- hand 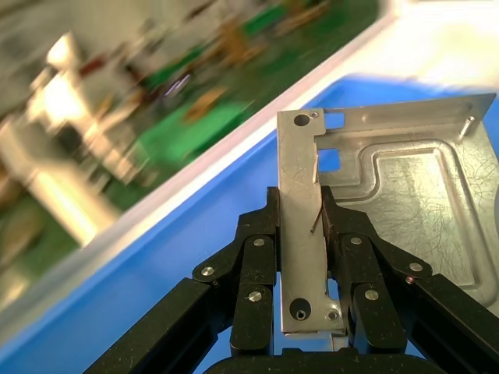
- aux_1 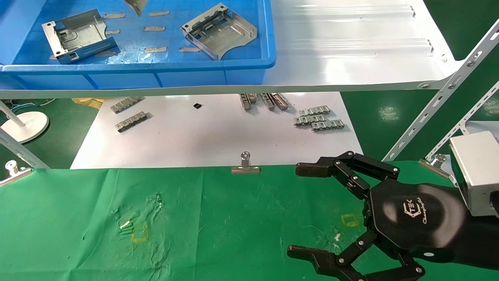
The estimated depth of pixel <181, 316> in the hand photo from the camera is 88 mm.
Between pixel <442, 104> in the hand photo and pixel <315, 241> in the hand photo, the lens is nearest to pixel <315, 241> in the hand photo.
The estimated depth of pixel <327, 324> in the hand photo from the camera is 126 mm.
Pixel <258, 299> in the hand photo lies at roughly 91 mm from the camera.
